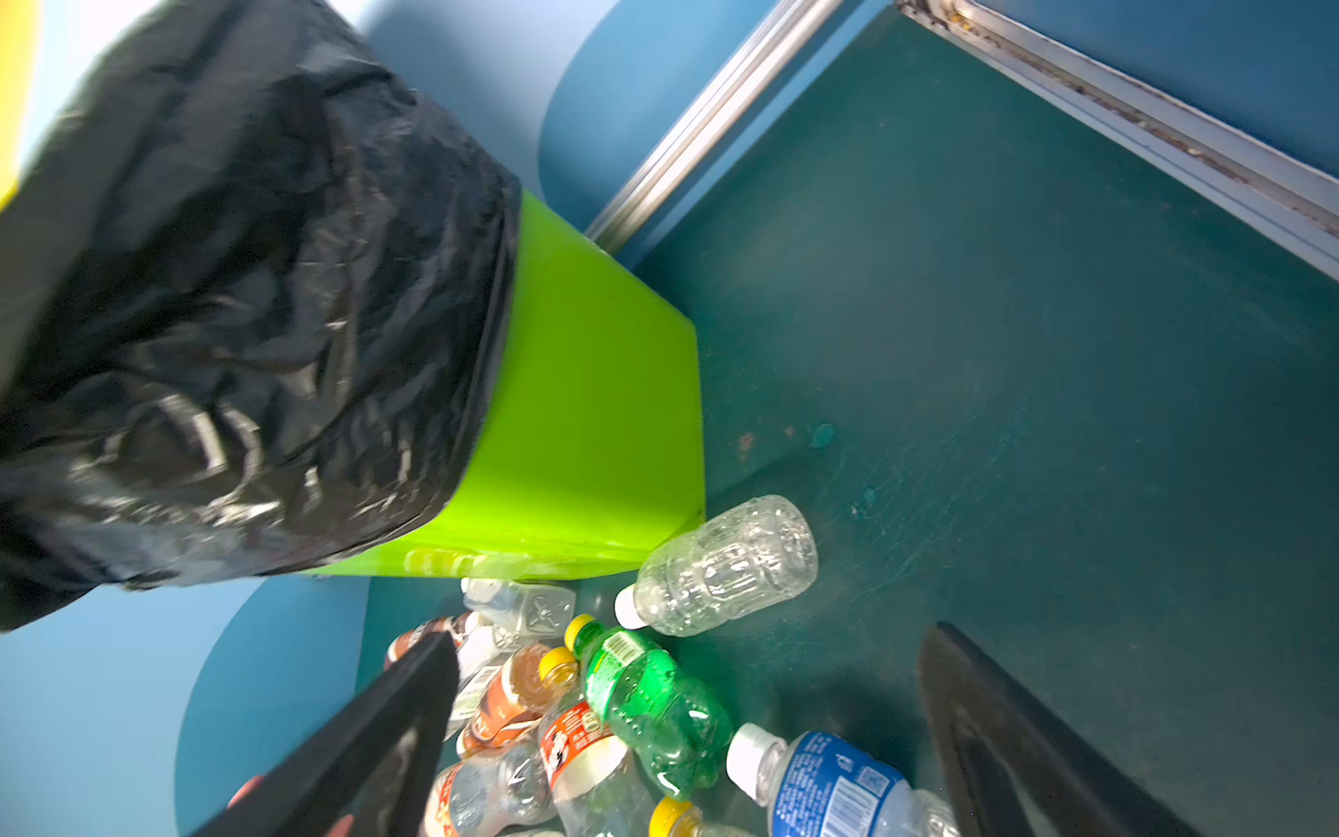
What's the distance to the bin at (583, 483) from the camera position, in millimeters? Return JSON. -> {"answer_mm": 321}
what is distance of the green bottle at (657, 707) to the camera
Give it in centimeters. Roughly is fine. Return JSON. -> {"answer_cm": 32}
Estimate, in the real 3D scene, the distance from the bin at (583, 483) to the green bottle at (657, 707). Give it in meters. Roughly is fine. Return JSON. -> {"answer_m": 0.15}
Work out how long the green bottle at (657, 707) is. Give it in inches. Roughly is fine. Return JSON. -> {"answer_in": 6}
